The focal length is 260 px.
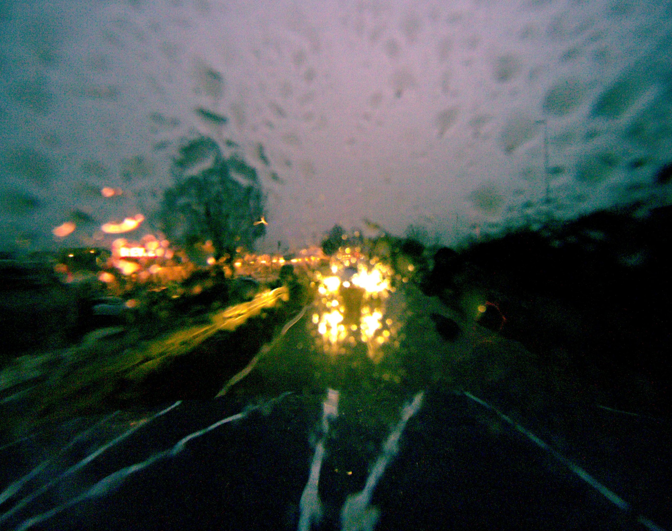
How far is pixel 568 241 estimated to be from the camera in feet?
49.5

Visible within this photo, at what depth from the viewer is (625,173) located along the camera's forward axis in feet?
8.48

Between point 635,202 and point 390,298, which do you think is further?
point 390,298

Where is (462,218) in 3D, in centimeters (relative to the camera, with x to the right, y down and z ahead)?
(2019, -753, 4120)

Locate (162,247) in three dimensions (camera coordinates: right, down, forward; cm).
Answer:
(-705, -75, 1058)

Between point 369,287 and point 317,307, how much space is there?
6.89 feet

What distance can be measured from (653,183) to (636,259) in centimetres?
72

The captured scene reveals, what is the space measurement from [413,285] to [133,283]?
140 ft

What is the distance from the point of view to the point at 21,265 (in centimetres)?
2858

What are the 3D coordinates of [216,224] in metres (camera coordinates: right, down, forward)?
(-4.97, -1.75, 10.88)

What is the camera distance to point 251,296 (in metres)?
26.4

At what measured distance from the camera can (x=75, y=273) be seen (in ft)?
108

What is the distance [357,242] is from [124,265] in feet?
117

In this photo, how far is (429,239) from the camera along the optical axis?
16.9 m

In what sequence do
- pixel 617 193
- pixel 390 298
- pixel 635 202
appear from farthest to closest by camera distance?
pixel 390 298 > pixel 617 193 > pixel 635 202

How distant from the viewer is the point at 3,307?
41.9ft

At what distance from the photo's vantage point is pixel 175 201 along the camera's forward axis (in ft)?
29.9

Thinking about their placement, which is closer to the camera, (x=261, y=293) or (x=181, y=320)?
(x=181, y=320)

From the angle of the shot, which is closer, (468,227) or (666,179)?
(666,179)

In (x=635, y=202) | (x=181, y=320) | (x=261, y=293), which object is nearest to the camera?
(x=635, y=202)

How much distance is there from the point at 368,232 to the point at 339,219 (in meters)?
12.9

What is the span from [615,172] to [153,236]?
40.2 ft

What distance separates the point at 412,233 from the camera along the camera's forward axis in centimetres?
1740
